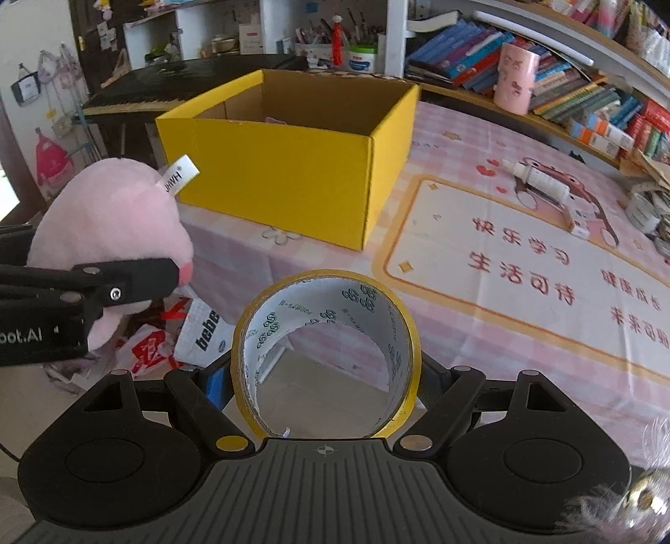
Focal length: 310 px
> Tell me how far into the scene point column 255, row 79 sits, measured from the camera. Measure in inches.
Roughly 15.2 in
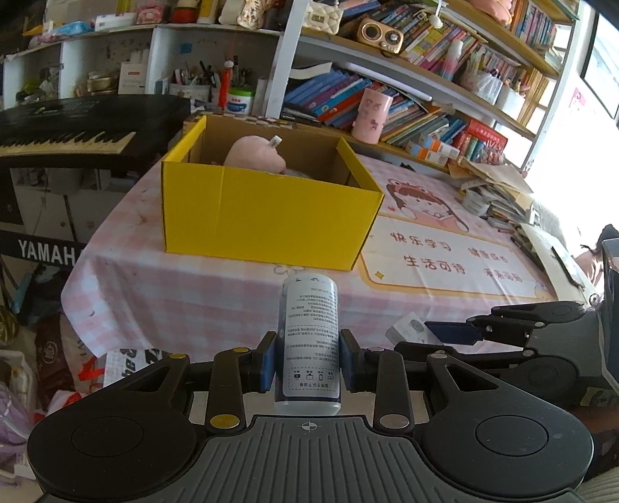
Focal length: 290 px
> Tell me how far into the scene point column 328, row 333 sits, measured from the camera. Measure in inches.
Roughly 5.1 in
